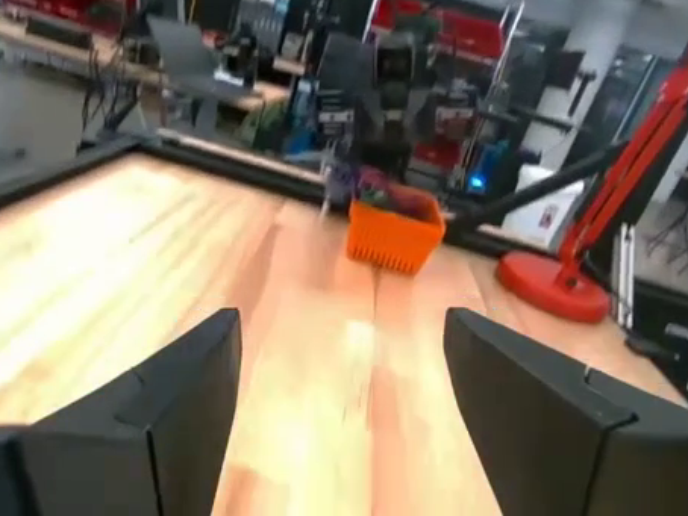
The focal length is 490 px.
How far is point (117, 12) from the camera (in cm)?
242.0
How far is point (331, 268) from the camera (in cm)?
56.5
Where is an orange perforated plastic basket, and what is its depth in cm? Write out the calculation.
Location: (394, 241)
Edge pixels: (351, 216), (441, 238)
Size in pixels = sqrt((441 - 351)^2 + (238 - 216)^2) = 93 px
Real size: about 10.7 cm
Distance from the camera = focal length * real size / size in pixels = 490 * 10.7 / 93 = 56.4 cm
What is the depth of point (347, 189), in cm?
73.5
